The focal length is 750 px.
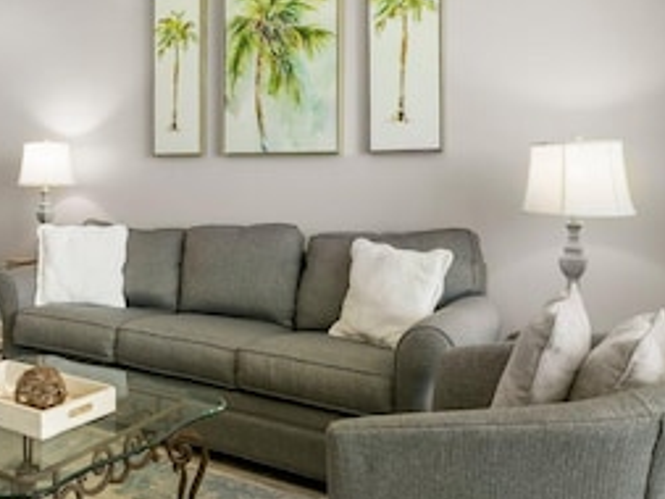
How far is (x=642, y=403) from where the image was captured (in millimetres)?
1453

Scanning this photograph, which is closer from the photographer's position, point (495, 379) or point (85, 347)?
point (495, 379)

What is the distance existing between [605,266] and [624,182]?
532 millimetres

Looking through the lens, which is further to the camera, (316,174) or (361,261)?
(316,174)

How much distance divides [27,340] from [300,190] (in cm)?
152

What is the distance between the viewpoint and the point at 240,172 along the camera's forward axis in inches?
156

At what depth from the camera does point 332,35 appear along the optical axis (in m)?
3.64

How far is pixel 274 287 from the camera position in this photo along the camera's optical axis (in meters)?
3.43

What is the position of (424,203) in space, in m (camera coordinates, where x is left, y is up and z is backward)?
(-0.38, 0.22, -3.56)

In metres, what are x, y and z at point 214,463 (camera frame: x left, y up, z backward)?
(0.49, -0.85, -3.08)

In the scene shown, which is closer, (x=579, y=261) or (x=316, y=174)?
(x=579, y=261)

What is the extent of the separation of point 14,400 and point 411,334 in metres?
1.29

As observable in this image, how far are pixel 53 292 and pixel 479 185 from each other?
2021 millimetres

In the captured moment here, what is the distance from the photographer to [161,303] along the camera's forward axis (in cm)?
362

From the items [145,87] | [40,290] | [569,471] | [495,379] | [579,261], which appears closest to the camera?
[569,471]

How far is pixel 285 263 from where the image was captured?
11.4ft

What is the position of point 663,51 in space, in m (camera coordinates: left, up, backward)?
(-1.19, 0.76, -3.13)

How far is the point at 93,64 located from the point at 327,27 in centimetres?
156

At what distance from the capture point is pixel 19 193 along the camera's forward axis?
471 centimetres

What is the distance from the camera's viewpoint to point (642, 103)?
318cm

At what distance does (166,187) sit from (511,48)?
75.4 inches

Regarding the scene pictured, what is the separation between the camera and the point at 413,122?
3.52m

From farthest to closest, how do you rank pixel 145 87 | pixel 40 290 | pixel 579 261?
1. pixel 145 87
2. pixel 40 290
3. pixel 579 261
